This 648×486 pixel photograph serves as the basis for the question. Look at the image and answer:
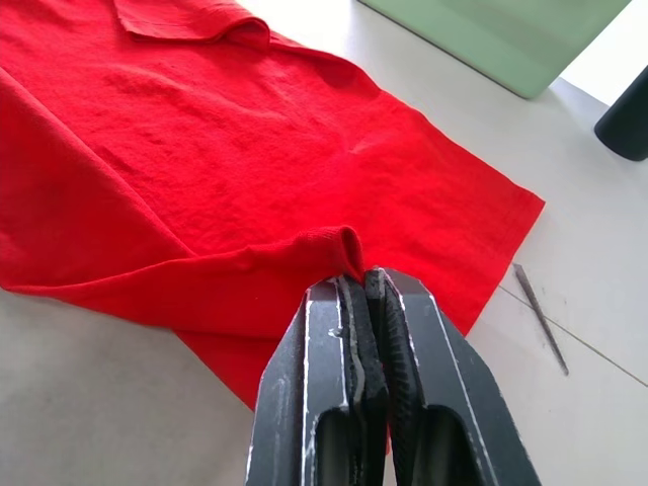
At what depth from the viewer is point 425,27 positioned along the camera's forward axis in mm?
393

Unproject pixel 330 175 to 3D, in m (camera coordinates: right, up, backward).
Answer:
(0.004, 0.038, -0.231)

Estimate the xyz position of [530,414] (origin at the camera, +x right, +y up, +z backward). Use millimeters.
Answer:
(91, -76, -174)

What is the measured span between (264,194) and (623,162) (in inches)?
14.52

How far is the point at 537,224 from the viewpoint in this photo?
0.260 meters

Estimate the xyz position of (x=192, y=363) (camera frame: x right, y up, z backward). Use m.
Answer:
(-0.047, -0.043, -0.140)

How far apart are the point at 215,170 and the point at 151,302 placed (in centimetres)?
8.6

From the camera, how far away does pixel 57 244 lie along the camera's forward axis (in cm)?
15.4

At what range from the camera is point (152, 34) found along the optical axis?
0.255 metres

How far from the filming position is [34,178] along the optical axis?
0.162 metres

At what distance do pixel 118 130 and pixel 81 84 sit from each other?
0.135 feet

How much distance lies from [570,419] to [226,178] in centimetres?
20.0

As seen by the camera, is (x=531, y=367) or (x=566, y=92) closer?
(x=531, y=367)

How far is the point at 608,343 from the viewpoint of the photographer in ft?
0.700

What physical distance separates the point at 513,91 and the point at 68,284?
1.330ft

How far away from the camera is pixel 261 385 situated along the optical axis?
61 millimetres

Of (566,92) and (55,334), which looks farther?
(566,92)

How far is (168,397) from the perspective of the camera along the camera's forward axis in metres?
0.133

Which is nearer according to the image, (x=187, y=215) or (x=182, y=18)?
(x=187, y=215)

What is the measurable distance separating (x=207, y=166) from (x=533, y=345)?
189 millimetres

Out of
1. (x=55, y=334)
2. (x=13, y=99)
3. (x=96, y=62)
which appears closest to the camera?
(x=55, y=334)

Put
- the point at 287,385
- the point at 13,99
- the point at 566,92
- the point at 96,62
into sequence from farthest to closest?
the point at 566,92
the point at 96,62
the point at 13,99
the point at 287,385

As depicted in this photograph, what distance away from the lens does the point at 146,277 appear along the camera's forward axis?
143mm
